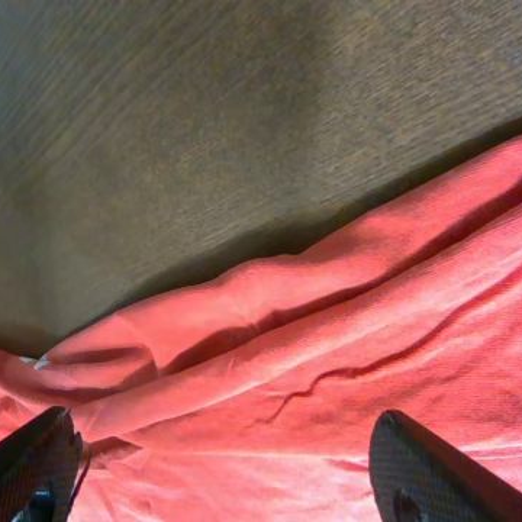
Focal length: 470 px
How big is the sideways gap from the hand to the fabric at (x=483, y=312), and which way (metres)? 0.084 to the right
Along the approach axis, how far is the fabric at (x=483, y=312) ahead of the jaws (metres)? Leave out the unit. 0.059
